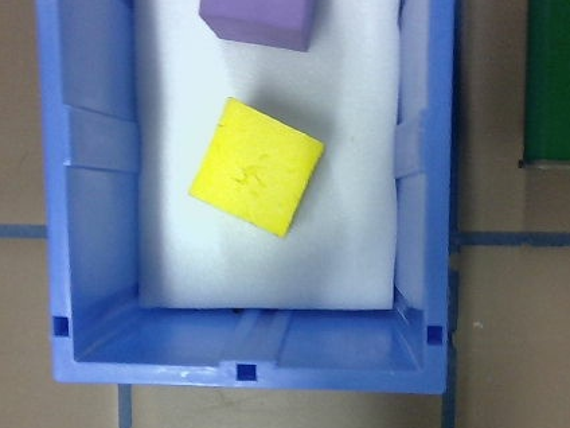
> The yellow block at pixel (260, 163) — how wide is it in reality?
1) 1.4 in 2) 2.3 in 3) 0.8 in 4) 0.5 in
2
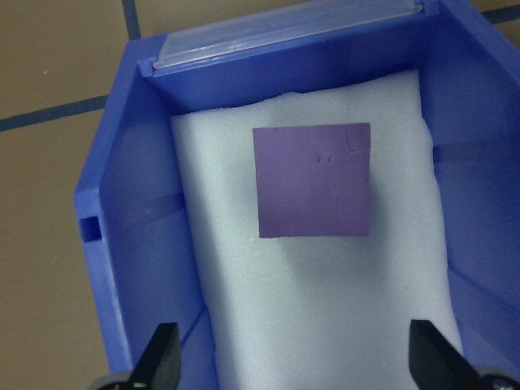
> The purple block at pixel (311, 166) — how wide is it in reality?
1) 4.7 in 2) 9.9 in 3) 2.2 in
3
